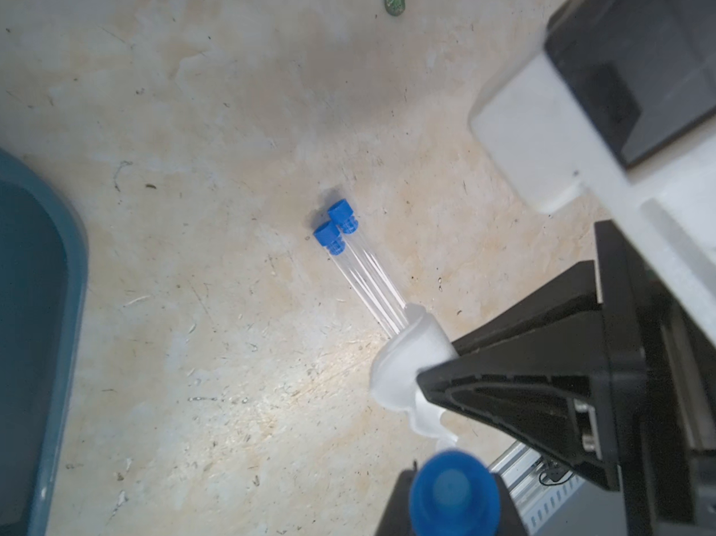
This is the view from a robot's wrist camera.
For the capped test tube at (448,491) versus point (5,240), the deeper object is point (5,240).
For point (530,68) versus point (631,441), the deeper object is point (631,441).
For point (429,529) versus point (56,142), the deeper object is point (56,142).
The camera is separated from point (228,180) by 257 millimetres.
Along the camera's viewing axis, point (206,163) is 252 millimetres out.
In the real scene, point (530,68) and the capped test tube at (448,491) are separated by 75 millimetres, point to point.
